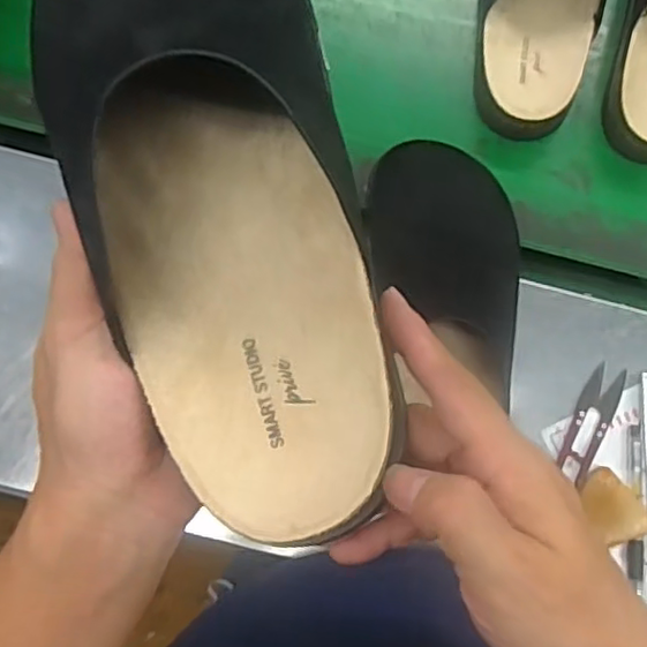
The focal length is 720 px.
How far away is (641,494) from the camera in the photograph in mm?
501

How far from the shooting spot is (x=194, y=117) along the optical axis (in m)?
0.294

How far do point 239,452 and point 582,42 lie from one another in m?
0.473

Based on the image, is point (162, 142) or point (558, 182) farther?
point (558, 182)

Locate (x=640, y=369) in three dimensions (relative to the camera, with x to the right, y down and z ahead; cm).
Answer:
(24.1, 3.5, 52.5)

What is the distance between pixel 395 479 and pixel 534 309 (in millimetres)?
342

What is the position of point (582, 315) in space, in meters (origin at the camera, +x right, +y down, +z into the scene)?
(0.200, -0.006, 0.539)

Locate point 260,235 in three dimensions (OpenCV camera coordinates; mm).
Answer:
(-22, -31, 266)

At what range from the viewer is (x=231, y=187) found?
0.278 metres

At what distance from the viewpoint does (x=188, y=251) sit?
271 mm

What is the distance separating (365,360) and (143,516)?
9.7cm

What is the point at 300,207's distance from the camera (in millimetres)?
260

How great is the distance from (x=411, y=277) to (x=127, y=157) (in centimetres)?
25.0

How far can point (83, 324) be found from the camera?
25.1 cm

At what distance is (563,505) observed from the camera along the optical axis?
22.6 centimetres

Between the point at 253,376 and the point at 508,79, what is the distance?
16.02 inches

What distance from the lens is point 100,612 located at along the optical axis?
0.863 ft

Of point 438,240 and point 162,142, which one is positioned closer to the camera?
point 162,142

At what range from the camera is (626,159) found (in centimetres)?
57.2

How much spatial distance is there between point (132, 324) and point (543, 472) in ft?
0.487

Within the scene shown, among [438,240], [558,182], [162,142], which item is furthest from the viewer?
[558,182]

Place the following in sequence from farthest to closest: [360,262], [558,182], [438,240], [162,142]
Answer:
[558,182], [438,240], [162,142], [360,262]

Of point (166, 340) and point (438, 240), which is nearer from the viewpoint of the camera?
point (166, 340)
